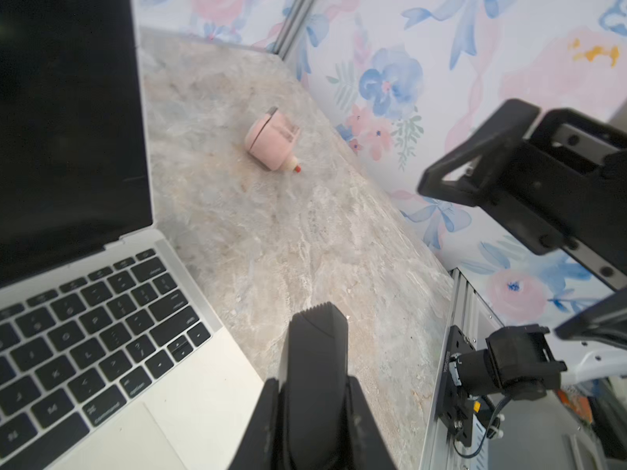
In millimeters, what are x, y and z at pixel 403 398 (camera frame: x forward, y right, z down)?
(371, 128, 218)

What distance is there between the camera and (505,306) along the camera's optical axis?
67.5 centimetres

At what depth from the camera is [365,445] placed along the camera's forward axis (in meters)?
0.063

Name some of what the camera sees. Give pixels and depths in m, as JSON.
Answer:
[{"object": "small pink toy", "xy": [270, 142], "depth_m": 0.402}]

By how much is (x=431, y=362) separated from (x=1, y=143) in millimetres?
551

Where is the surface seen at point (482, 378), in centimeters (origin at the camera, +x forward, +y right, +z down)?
(41.8, 27.0, 21.5)

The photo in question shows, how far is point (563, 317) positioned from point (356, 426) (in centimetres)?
80.4

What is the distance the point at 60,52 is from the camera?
0.523 feet

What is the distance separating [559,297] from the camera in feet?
1.997

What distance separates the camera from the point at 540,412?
0.578 m

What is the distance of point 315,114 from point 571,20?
48.6cm

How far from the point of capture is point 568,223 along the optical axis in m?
0.159

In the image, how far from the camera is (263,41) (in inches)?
26.79

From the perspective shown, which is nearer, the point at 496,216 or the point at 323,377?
the point at 323,377

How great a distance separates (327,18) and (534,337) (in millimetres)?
757

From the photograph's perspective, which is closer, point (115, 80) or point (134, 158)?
point (115, 80)

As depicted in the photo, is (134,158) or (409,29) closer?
(134,158)

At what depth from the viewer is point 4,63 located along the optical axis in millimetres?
144
